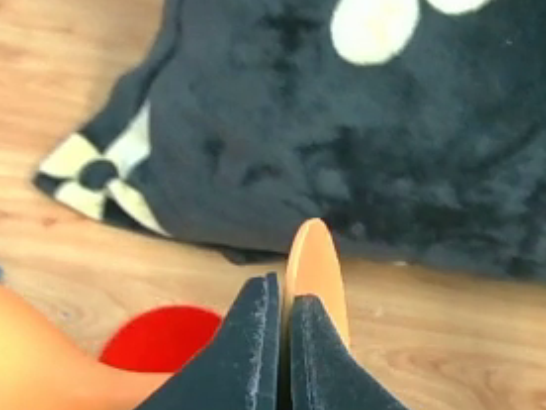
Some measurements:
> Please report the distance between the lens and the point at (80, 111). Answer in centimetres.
Maybe 59.5cm.
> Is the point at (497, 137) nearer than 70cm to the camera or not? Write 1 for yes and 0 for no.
1
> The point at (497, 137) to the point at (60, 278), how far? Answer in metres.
Around 0.302m.
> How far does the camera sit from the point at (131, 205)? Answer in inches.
About 21.1in from the camera.
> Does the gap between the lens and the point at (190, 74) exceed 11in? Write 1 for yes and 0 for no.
1
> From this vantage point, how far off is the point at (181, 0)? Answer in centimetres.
Close to 50.6cm.
